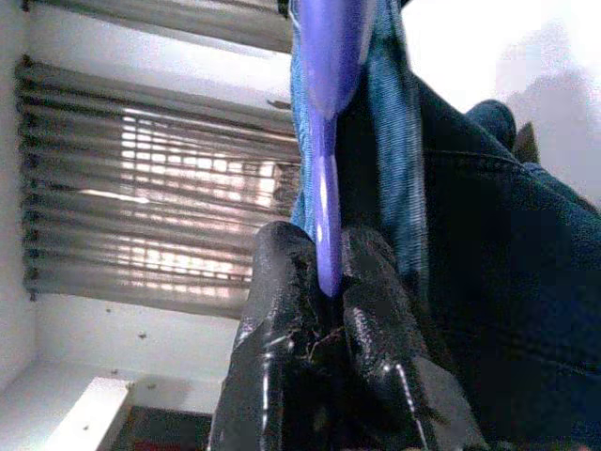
(1) How far apart are the spot at pixel (546, 65) and the spot at pixel (370, 169) in real space, point to point in centimetres? No need to be exact. Spell it out.
Solution: Twenty-four centimetres
(2) Is the spot at pixel (546, 65) at less than 40 centimetres from the camera?
Solution: Yes
(3) Which is farther out, the spot at pixel (370, 169) or the spot at pixel (295, 256)?
Solution: The spot at pixel (370, 169)
(4) Not the pixel distance, the real one: how far is the spot at pixel (323, 200) from the spot at pixel (315, 308) in centimetres? No need to be exact. Spell it out.
Solution: Two centimetres
(5) Checking: how far is the spot at pixel (315, 308) from my camera right now in centimetres? No need to be exact. Spell it out.
Solution: Six centimetres
(6) Range to the spot at pixel (384, 88) in centimetres? No need to be exact. Spell it out.
Solution: Ten centimetres
